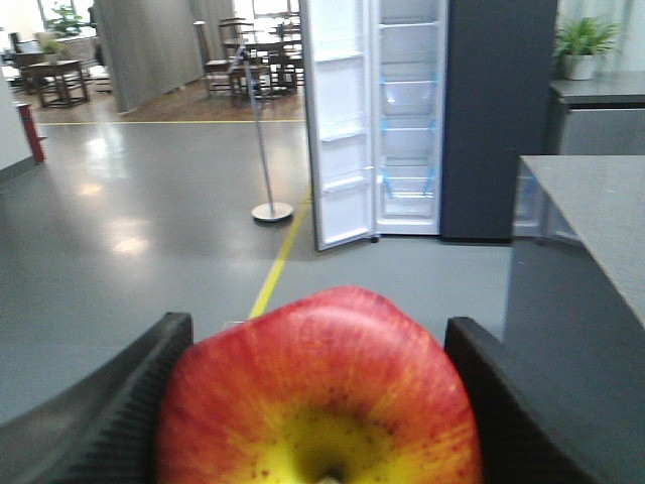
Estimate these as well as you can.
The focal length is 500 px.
Looking at point x=340, y=18 and point x=429, y=187, what sits nearer the lens is point x=340, y=18.
Looking at point x=555, y=296 and point x=320, y=336, what sits nearer the lens is point x=320, y=336.
Looking at point x=152, y=452 and point x=212, y=318, what sits nearer the lens is point x=152, y=452.
